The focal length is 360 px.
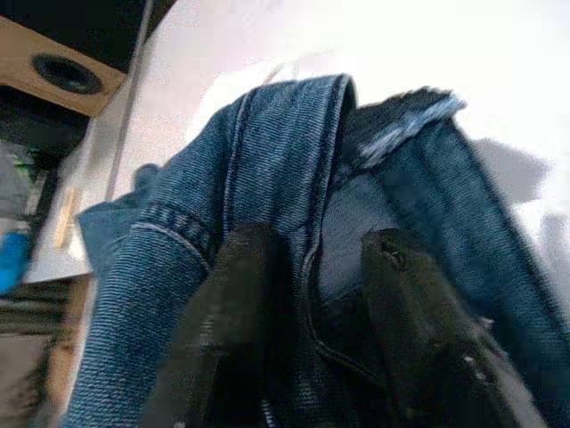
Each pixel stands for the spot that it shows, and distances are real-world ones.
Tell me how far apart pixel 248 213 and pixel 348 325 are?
4.5 cm

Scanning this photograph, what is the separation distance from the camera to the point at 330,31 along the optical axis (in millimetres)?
211

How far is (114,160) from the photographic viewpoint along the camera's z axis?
0.552 meters

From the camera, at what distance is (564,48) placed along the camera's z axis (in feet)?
0.368

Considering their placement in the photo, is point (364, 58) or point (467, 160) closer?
point (467, 160)

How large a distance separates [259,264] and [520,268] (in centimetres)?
6.5

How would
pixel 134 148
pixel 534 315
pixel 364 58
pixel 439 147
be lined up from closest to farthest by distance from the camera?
1. pixel 534 315
2. pixel 439 147
3. pixel 364 58
4. pixel 134 148

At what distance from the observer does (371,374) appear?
0.293ft

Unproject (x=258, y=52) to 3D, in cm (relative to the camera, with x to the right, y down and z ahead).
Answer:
(-2.2, -13.0, 27.5)

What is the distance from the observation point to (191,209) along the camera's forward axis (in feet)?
0.352

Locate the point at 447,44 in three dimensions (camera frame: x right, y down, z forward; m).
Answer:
(0.066, -0.073, 0.146)

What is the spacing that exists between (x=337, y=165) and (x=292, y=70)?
145 mm

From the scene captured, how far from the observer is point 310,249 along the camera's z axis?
0.105 m

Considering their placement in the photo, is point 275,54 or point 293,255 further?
point 275,54

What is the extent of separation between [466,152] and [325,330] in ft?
0.217

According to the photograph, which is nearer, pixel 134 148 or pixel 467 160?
pixel 467 160

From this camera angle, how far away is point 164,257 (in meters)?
0.099

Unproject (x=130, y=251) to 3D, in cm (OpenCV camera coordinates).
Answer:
(-4.4, 0.9, 10.0)

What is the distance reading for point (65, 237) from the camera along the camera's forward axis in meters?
0.678

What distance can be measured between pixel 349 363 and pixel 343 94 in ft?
0.264

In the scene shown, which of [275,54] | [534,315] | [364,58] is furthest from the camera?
[275,54]

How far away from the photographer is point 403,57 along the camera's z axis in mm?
163
